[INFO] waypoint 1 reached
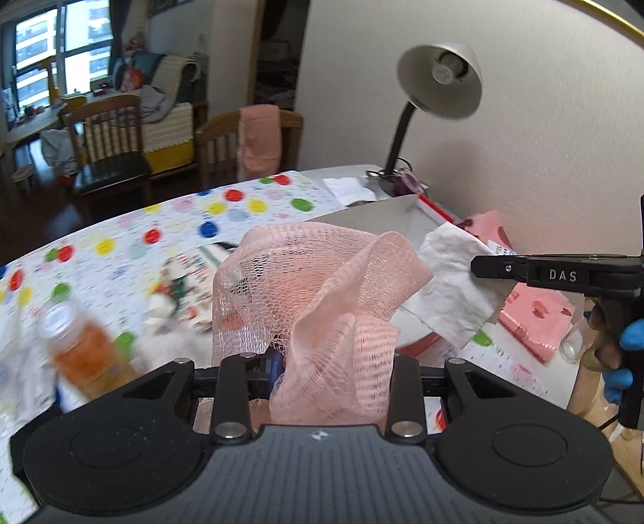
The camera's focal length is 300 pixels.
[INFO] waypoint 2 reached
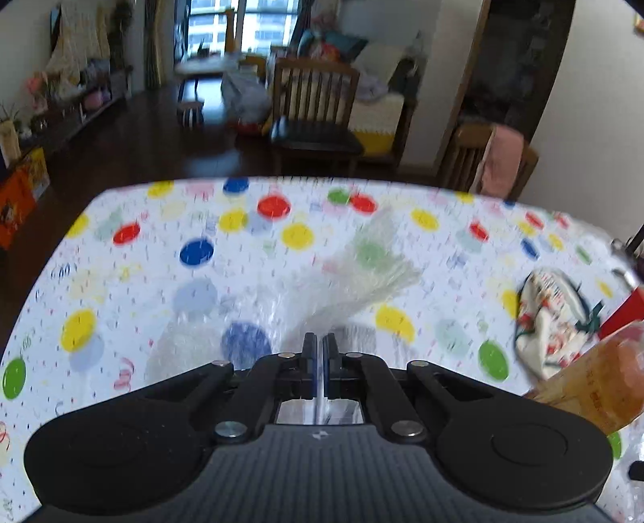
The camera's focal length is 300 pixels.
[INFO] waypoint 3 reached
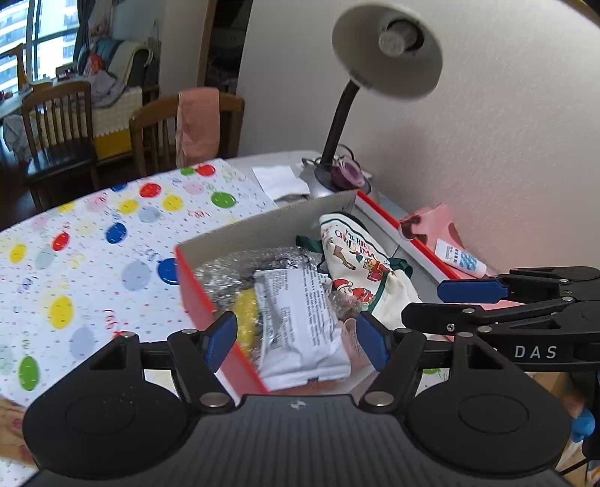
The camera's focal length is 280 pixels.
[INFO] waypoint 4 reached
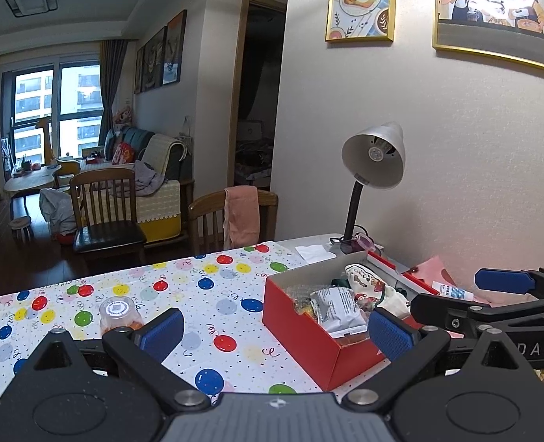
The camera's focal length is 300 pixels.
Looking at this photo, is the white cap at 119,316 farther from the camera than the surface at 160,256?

No

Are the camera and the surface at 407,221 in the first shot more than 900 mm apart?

No

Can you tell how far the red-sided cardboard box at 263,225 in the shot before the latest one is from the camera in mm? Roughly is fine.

322

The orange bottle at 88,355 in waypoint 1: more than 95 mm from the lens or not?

Yes

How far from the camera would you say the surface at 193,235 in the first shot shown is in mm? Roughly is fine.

491

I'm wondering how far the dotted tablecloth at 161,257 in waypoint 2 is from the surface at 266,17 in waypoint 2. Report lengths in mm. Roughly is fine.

4538

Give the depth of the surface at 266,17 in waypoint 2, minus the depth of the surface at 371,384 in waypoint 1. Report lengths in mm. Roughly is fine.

3021

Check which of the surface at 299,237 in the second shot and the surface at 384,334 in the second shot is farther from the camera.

surface at 299,237 in the second shot

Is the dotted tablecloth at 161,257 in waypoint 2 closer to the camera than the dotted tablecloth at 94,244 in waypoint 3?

Yes

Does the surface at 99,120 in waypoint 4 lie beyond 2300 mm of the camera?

Yes

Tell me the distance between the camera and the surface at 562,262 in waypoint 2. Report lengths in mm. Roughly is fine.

401

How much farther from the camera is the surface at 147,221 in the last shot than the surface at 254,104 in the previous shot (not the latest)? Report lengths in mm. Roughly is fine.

989

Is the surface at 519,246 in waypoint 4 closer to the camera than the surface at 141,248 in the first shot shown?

No

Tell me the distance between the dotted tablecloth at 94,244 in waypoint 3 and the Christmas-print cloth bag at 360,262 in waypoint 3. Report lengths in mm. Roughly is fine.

381

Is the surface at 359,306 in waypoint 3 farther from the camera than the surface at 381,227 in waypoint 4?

No

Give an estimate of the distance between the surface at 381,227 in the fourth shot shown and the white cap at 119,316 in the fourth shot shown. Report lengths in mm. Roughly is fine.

840

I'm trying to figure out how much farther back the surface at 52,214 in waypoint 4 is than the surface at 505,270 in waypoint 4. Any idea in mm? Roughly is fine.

1789

